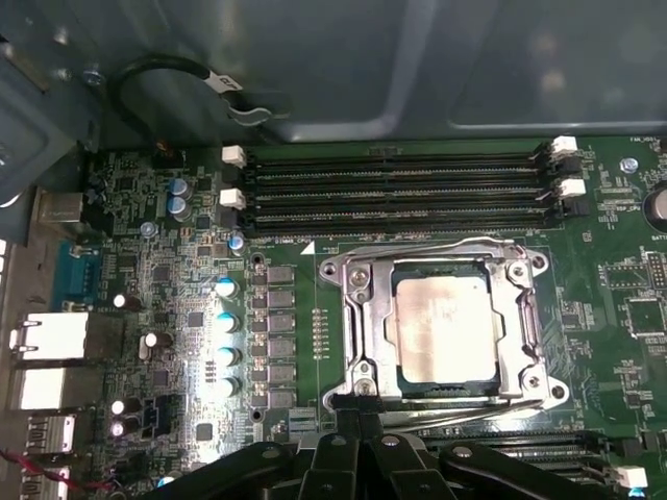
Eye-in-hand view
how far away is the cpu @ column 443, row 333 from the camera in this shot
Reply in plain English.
Somewhere near 17.3cm.
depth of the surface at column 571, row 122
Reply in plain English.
It's about 19.6cm away.
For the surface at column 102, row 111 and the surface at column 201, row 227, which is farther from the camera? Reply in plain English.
The surface at column 201, row 227 is deeper.
